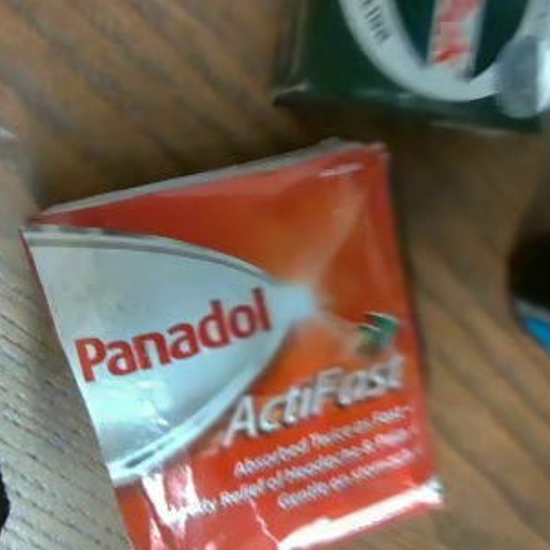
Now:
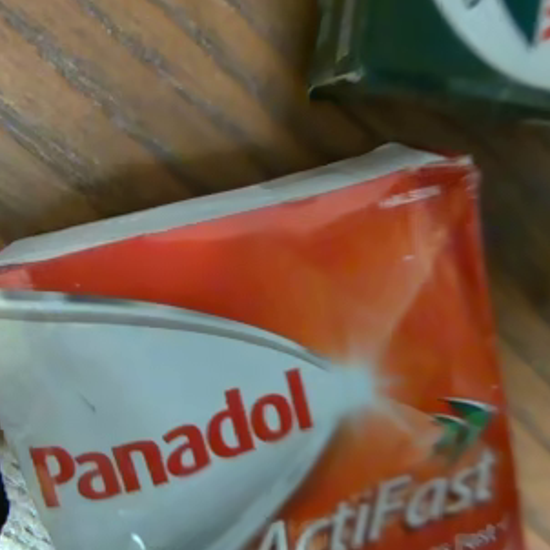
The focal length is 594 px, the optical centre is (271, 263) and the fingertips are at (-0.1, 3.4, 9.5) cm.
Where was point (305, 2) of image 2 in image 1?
[271, 34]
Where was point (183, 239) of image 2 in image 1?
[182, 195]
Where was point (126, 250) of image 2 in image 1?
[142, 202]
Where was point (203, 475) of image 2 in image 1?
[195, 360]
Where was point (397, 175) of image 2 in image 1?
[331, 156]
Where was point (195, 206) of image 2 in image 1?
[189, 178]
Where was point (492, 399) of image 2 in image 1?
[400, 316]
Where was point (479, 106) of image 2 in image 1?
[394, 111]
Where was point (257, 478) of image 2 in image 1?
[232, 363]
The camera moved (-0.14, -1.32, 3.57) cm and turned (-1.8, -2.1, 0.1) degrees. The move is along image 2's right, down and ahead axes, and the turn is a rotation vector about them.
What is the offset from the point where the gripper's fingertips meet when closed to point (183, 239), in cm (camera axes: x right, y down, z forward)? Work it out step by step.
Same point in image 1: (182, 195)
Lens distortion: small
Corrected for the turn = (182, 195) rotated by (1.8, 2.1, -0.1) degrees = (204, 177)
Disparity in y = 177 - 239 = -62 px
Pixels from centre = 177 - 263 = -86 px
Depth = (focal length * move down - pixels from centre * move ahead) / disparity = (594 * (-1.32) - (-86) * 3.57) / (-62) = (-784.08 - (-307.02)) / (-62) = -477.06 / (-62) = 7.7 cm
Right of the camera = (x - centre x) * depth / focal length = (183 - 271) * 7.7 / 594 = -1.1 cm
Down from the camera = (y - centre y) * depth / focal length = (239 - 263) * 7.7 / 594 = -0.3 cm
Offset = (right, down, depth) - fingertips = (-1.1, -0.3, 7.7) - (-0.1, 3.4, 9.5) = (-1.0, -3.7, -1.8) cm
Would closing now pinch that exact spot? no
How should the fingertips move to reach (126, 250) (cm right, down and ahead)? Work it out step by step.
Same point in image 1: (142, 202)
Lens distortion: small
Corrected for the turn = (142, 202) rotated by (1.8, 2.1, -0.1) degrees = (164, 184)
Disparity in y = 184 - 250 = -66 px
Pixels from centre = 184 - 263 = -79 px
Depth = (focal length * move down - pixels from centre * move ahead) / disparity = (594 * (-1.32) - (-79) * 3.57) / (-66) = (-784.08 - (-282.03)) / (-66) = -502.05 / (-66) = 7.6 cm
Right of the camera = (x - centre x) * depth / focal length = (126 - 271) * 7.6 / 594 = -1.9 cm
Down from the camera = (y - centre y) * depth / focal length = (250 - 263) * 7.6 / 594 = -0.2 cm
Offset = (right, down, depth) - fingertips = (-1.9, -0.2, 7.6) - (-0.1, 3.4, 9.5) = (-1.8, -3.6, -1.9) cm
Would closing now pinch that exact spot? no
